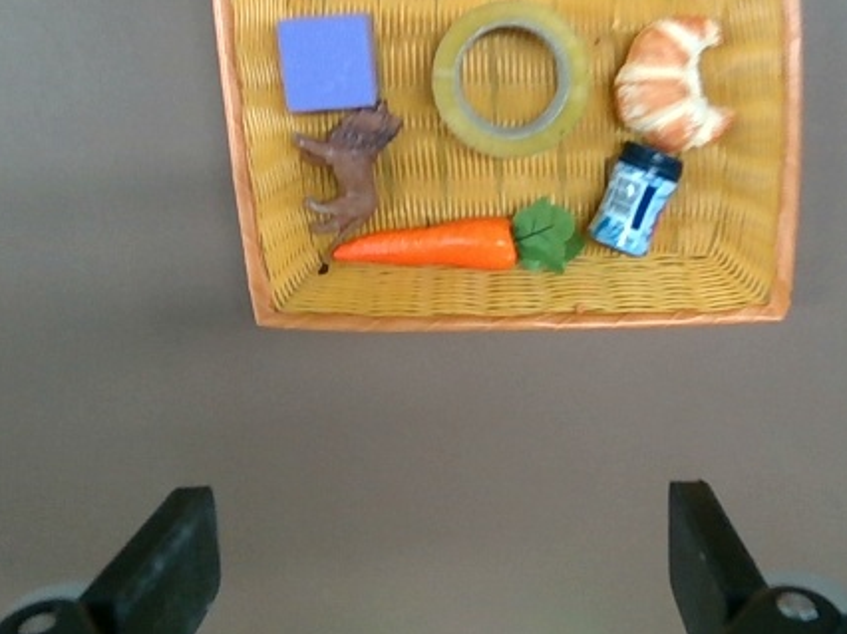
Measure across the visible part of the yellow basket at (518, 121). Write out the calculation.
Actual size ≈ 39.2 cm
Opposite edges: (230, 126), (799, 117)
Size in the image = √((799 - 230)² + (126 - 117)²) = 569 px
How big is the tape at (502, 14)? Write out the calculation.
Actual size ≈ 11.4 cm
Opposite edges: (432, 78), (589, 78)
Size in the image = 589 - 432 = 157 px
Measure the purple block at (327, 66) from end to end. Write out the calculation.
Actual size ≈ 6.3 cm
Opposite edges: (323, 15), (332, 110)
Size in the image = √((332 - 323)² + (110 - 15)²) = 95 px
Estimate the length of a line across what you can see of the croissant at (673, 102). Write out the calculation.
Actual size ≈ 9.2 cm
Opposite edges: (661, 21), (680, 149)
Size in the image = √((680 - 661)² + (149 - 21)²) = 129 px
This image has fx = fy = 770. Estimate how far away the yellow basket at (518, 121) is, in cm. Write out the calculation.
Distance = focal length · actual size / size in the image = 770 · 39.2 / 569 = 53.0 cm
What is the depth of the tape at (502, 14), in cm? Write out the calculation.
Distance = focal length · actual size / size in the image = 770 · 11.4 / 157 = 55.9 cm
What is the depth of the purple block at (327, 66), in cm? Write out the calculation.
Distance = focal length · actual size / size in the image = 770 · 6.3 / 95 = 51.1 cm
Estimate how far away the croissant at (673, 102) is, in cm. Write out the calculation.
Distance = focal length · actual size / size in the image = 770 · 9.2 / 129 = 54.9 cm
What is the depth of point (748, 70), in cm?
55.7
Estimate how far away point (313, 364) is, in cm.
63.2
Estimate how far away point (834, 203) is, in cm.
61.0
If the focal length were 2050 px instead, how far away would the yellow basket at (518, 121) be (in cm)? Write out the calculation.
Distance = focal length · actual size / size in the image = 2050 · 39.2 / 569 = 141.2 cm
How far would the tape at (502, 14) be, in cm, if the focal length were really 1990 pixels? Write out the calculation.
Distance = focal length · actual size / size in the image = 1990 · 11.4 / 157 = 144.5 cm
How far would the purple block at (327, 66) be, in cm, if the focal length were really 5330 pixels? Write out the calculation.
Distance = focal length · actual size / size in the image = 5330 · 6.3 / 95 = 353.5 cm
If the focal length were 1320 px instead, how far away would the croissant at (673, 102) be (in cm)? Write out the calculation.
Distance = focal length · actual size / size in the image = 1320 · 9.2 / 129 = 94.1 cm
